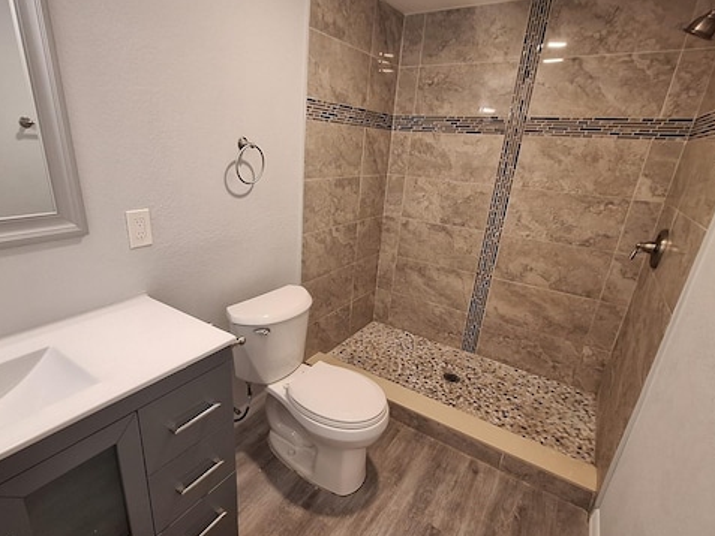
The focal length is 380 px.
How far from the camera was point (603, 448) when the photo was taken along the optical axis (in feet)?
5.63

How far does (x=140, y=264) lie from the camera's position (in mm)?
1267

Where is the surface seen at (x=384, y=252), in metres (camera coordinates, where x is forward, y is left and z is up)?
(2.76, -0.17, 0.11)

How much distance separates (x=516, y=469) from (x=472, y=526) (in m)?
0.37

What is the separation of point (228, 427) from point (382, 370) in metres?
1.33

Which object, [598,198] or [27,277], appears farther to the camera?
[598,198]

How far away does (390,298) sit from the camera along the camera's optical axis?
2.83 m

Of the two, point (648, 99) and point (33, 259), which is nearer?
point (33, 259)

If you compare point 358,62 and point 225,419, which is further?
point 358,62

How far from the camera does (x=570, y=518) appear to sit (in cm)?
161

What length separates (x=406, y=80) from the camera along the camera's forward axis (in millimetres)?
2404

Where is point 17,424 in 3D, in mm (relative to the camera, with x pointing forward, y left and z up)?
(690, 671, -308)

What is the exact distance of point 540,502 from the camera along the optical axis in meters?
1.67

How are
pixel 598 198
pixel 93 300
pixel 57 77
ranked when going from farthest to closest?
1. pixel 598 198
2. pixel 93 300
3. pixel 57 77

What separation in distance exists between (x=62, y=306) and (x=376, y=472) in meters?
1.42

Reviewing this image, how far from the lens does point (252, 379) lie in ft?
5.18

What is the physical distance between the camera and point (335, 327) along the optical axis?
248 cm

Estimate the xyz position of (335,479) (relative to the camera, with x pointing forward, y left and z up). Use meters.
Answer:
(1.56, 0.10, -0.88)

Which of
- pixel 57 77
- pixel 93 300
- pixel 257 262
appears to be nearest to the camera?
pixel 57 77

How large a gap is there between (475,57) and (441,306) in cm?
150

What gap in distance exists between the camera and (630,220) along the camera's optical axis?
2.04 m

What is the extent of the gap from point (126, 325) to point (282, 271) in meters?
0.88

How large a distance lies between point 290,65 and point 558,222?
1.62 meters
